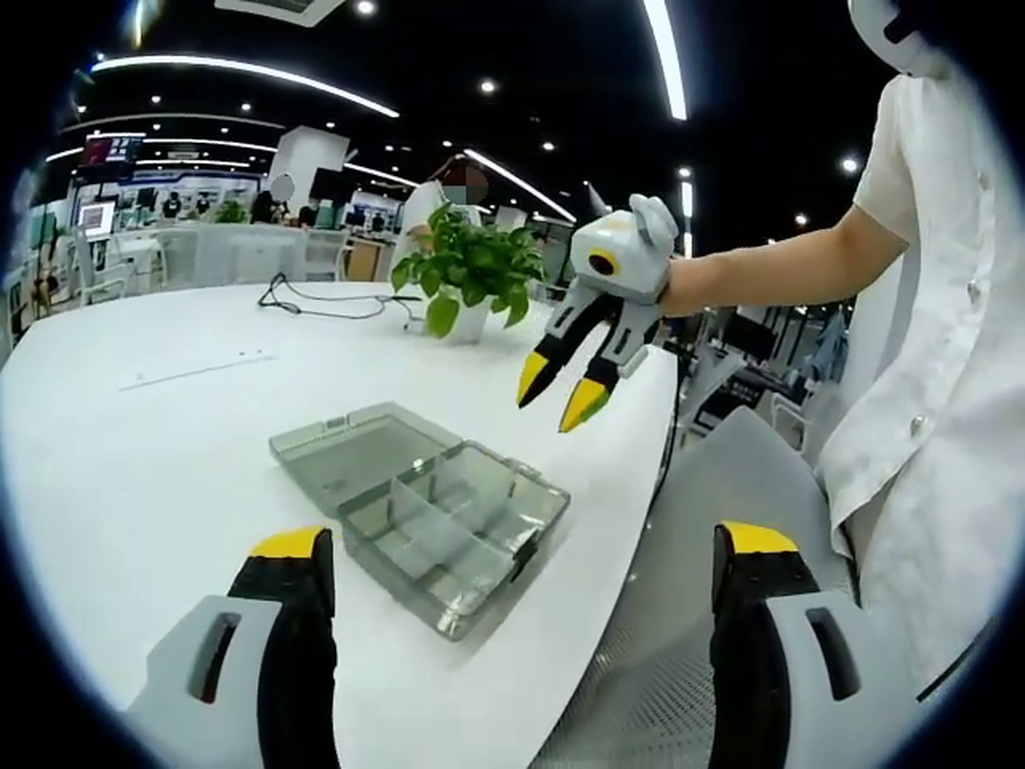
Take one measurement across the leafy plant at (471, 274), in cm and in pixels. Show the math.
Actual span ≈ 26.8 cm
Endpoints: (430, 333), (502, 232)
Span in pixels = √((502 − 430)² + (333 − 232)²) = 124 px
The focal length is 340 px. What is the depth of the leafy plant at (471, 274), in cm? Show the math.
Distance from the camera = focal length × actual span / span in pixels = 340 × 26.8 / 124 = 73.5 cm
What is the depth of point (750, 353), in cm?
281.4
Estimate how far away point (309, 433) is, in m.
0.28
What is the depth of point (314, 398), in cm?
38.2
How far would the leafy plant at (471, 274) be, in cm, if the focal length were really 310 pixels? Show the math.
Distance from the camera = focal length × actual span / span in pixels = 310 × 26.8 / 124 = 67.0 cm
